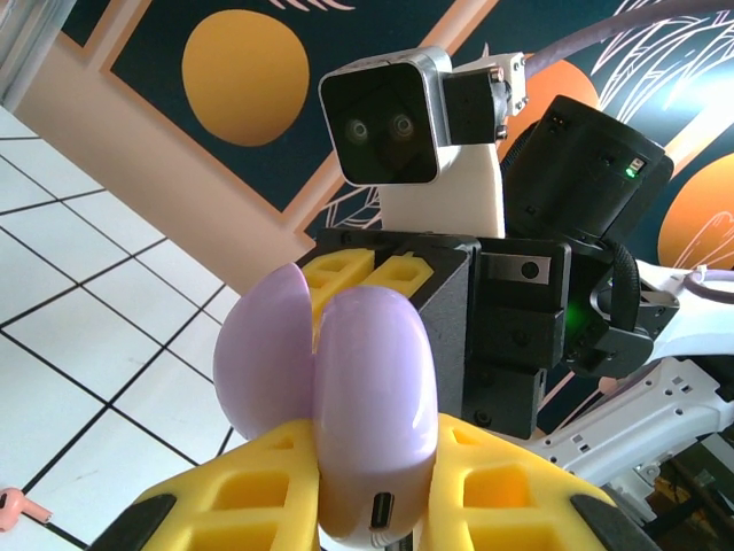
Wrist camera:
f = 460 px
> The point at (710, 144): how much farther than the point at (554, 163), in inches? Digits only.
16.9
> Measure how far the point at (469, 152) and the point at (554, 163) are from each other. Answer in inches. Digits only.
2.5
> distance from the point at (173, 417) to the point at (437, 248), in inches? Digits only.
13.5
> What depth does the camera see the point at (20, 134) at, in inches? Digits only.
21.9
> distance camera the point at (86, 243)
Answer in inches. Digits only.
19.3
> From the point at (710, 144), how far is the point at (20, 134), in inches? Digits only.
36.3
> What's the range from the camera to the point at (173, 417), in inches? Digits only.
15.7
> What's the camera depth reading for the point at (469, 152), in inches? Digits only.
6.5
